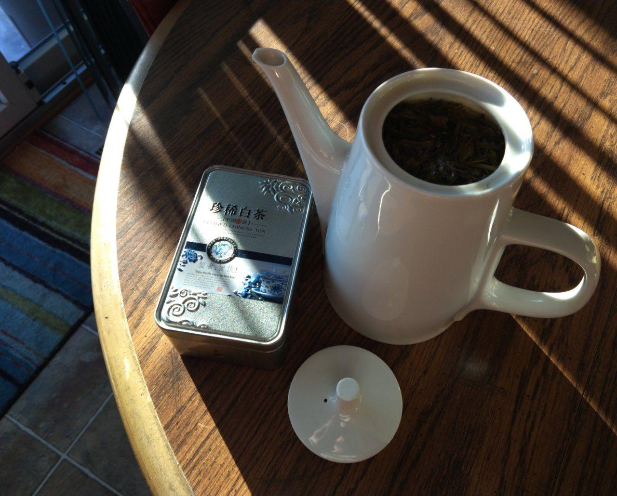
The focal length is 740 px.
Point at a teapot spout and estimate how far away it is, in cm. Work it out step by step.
Pixel: (306, 129)
Endpoints: (271, 48), (325, 233)
Size in pixels = sqrt((325 - 271)^2 + (233 - 48)^2) = 193 px
Real size: about 11.6 cm
Distance = focal length * real size / size in pixels = 740 * 11.6 / 193 = 44.5 cm
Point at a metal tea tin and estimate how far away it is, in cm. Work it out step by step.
Pixel: (236, 267)
Endpoints: (212, 357), (262, 172)
Size in pixels = sqrt((262 - 212)^2 + (357 - 172)^2) = 192 px
Real size: about 12.4 cm
Distance = focal length * real size / size in pixels = 740 * 12.4 / 192 = 47.8 cm
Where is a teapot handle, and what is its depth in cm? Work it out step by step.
Pixel: (552, 242)
Endpoints: (500, 310), (581, 230)
Size in pixels = sqrt((581 - 500)^2 + (310 - 230)^2) = 114 px
Real size: about 6.4 cm
Distance = focal length * real size / size in pixels = 740 * 6.4 / 114 = 41.5 cm
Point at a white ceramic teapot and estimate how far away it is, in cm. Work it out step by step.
Pixel: (421, 220)
Endpoints: (253, 58), (554, 317)
Size in pixels = sqrt((554 - 253)^2 + (317 - 58)^2) = 397 px
Real size: about 22.3 cm
Distance = focal length * real size / size in pixels = 740 * 22.3 / 397 = 41.6 cm
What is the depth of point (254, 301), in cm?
46.5
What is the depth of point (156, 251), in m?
0.530
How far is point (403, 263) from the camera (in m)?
0.411
